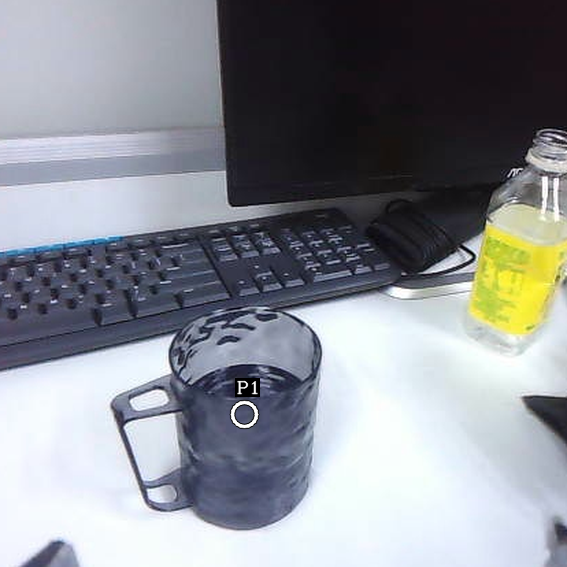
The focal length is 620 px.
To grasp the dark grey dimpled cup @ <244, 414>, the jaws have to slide left.
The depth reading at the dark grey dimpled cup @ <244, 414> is 0.289 metres.
